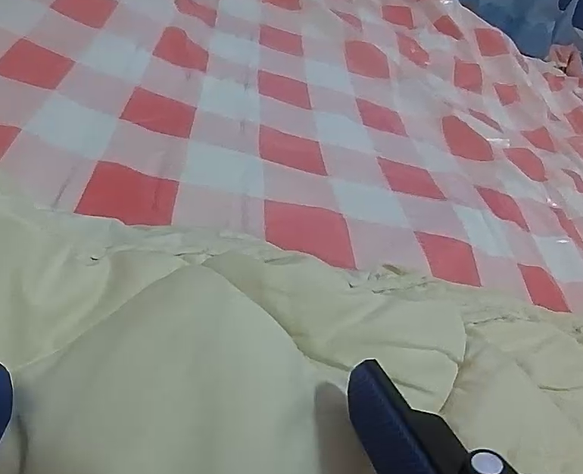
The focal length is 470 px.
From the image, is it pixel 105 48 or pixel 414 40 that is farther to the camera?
pixel 414 40

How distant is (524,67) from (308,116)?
23.49 inches

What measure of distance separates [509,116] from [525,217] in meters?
0.303

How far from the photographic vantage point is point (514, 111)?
0.661m

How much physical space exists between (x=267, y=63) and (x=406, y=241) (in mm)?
270

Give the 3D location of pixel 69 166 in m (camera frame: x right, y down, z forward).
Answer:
(-0.129, -0.042, 0.250)

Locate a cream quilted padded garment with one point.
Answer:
(181,368)

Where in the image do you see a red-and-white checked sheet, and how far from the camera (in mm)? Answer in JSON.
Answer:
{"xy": [181, 50], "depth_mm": 412}

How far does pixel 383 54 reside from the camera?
0.572m

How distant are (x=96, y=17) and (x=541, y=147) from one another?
596mm

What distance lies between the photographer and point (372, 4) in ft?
2.266

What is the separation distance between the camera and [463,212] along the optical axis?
0.368 m

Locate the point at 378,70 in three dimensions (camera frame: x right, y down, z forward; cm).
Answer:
(11.4, -20.2, 54.5)

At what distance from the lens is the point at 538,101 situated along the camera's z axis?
71.1 cm

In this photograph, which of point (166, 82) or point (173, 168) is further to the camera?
point (166, 82)

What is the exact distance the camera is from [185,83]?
0.376m

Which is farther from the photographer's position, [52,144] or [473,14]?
[473,14]

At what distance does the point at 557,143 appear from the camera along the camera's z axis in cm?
63.3

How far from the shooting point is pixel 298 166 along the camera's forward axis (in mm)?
342
